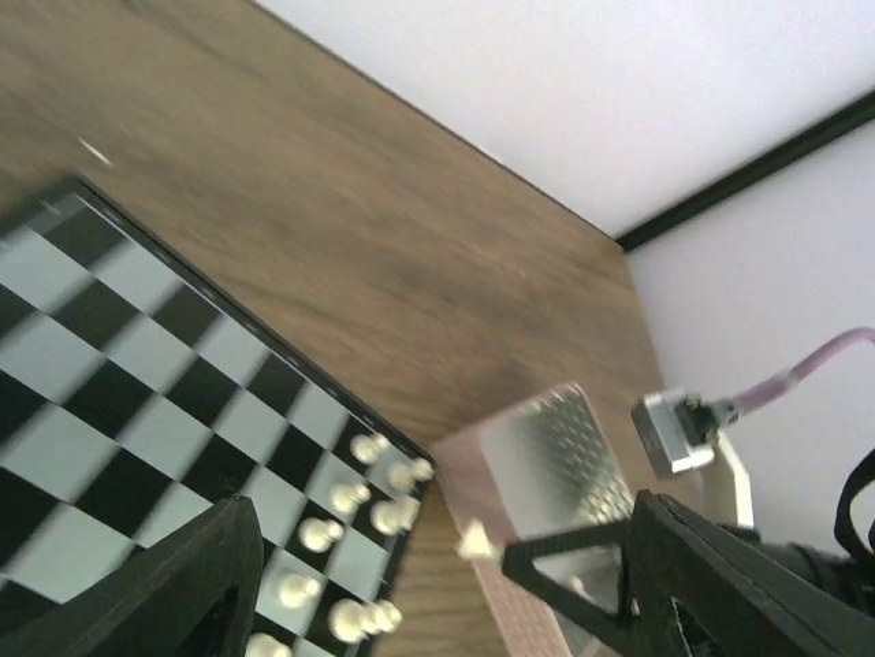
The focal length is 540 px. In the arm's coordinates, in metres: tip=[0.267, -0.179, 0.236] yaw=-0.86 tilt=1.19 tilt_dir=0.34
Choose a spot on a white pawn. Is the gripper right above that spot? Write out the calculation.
White pawn: at (317, 534)
Spot straight below the gripper: (122, 629)
Gap right in the image ≈ 0.083 m
Gap up in the image ≈ 0.052 m
Image right, in the arm's axes = (cos(yaw), sin(yaw)) = (cos(-0.86), sin(-0.86)) = (0.652, -0.758)
Image up, in the arm's axes = (-sin(yaw), cos(yaw)) = (0.758, 0.652)
Move = gap right × image right + gap up × image up = 0.083 × (0.652, -0.758) + 0.052 × (0.758, 0.652) = (0.094, -0.029) m
Goal = tip + move = (0.267, -0.179) + (0.094, -0.029) = (0.361, -0.208) m
Length of the move = √(0.094² + (-0.029)²) = 0.098 m
Lined up (within 0.02 m)? 0.098 ≥ 0.02, so no
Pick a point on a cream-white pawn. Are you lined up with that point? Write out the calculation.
Cream-white pawn: at (402, 475)
Spot straight below the gripper: (122, 629)
Gap right in the image ≈ 0.141 m
Gap up in the image ≈ 0.099 m
Image right, in the arm's axes = (cos(yaw), sin(yaw)) = (cos(-0.86), sin(-0.86)) = (0.652, -0.758)
Image up, in the arm's axes = (-sin(yaw), cos(yaw)) = (0.758, 0.652)
Move = gap right × image right + gap up × image up = 0.141 × (0.652, -0.758) + 0.099 × (0.758, 0.652) = (0.167, -0.042) m
Goal = tip + move = (0.267, -0.179) + (0.167, -0.042) = (0.434, -0.221) m
Length of the move = √(0.167² + (-0.042)²) = 0.172 m
Lined up (within 0.02 m)? 0.172 ≥ 0.02, so no
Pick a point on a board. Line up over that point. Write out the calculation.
Board: at (153, 403)
Spot straight below the gripper: (122, 629)
Gap right in the image ≈ -0.016 m (measured in the arm's xy plane; from this camera angle, the point appears right of the landing spot)
Gap up in the image ≈ 0.099 m
Image right, in the arm's axes = (cos(yaw), sin(yaw)) = (cos(-0.86), sin(-0.86)) = (0.652, -0.758)
Image up, in the arm's axes = (-sin(yaw), cos(yaw)) = (0.758, 0.652)
Move = gap right × image right + gap up × image up = -0.016 × (0.652, -0.758) + 0.099 × (0.758, 0.652) = (0.065, 0.077) m
Goal = tip + move = (0.267, -0.179) + (0.065, 0.077) = (0.332, -0.102) m
Length of the move = √(0.065² + 0.077²) = 0.101 m
Already lined up (within 0.02 m)? 0.101 ≥ 0.02, so no
